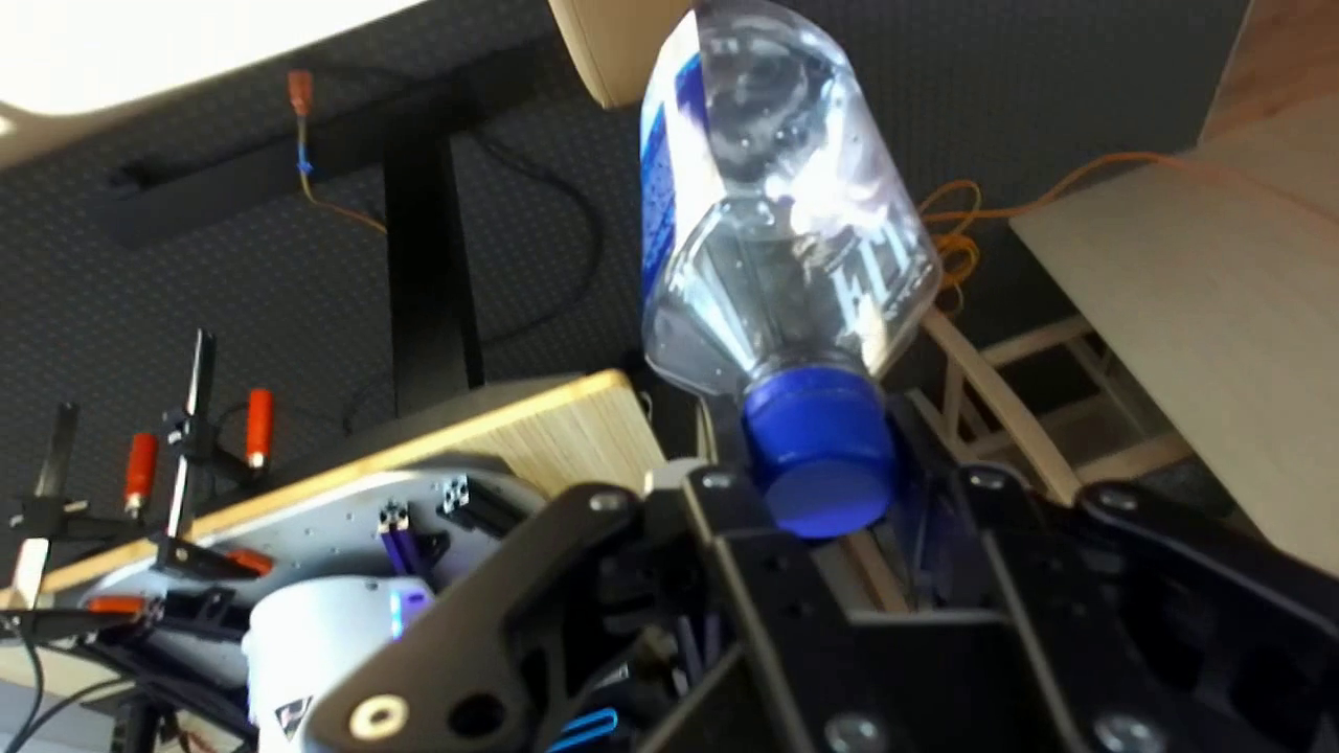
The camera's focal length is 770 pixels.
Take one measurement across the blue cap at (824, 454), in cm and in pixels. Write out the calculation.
Actual size ≈ 3.5 cm
Opposite edges: (804, 367), (843, 534)
Apparent size = √((843 − 804)² + (534 − 367)²) = 171 px
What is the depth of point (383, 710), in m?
0.080
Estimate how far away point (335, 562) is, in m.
0.723
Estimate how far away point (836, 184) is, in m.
0.176
